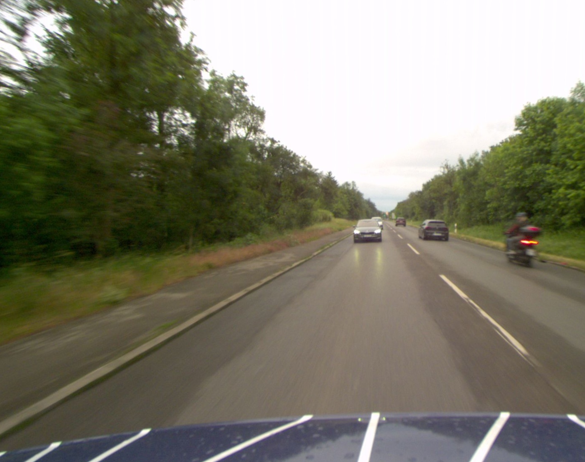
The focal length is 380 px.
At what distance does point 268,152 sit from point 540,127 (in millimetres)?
21609

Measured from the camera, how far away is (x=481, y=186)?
111ft

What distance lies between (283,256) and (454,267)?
721 centimetres

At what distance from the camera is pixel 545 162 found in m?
21.6

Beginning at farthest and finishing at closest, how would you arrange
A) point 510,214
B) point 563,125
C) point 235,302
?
point 510,214 → point 563,125 → point 235,302

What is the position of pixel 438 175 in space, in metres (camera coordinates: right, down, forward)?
(23.57, -8.95, 57.52)

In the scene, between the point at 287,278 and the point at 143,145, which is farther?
the point at 143,145

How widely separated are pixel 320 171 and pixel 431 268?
2548 centimetres

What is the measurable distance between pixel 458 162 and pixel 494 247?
22.8 meters

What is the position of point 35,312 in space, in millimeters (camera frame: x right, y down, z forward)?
(-3586, 1172, 6614)

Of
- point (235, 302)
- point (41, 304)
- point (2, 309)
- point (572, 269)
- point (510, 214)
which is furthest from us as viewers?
point (510, 214)

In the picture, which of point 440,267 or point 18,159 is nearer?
point 18,159

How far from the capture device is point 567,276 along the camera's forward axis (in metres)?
9.35

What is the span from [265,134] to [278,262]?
24003mm

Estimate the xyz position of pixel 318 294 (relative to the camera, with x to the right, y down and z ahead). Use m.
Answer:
(0.68, 1.39, 8.59)

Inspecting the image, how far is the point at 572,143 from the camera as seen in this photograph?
15.4 metres

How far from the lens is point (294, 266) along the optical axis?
43.8 feet

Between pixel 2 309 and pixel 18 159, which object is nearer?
pixel 2 309

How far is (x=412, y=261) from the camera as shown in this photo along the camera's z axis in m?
13.1

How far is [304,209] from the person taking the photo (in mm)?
32137

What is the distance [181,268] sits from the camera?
35.7 ft

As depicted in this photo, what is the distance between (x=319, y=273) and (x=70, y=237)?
605cm

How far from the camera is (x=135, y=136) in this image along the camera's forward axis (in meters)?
12.1
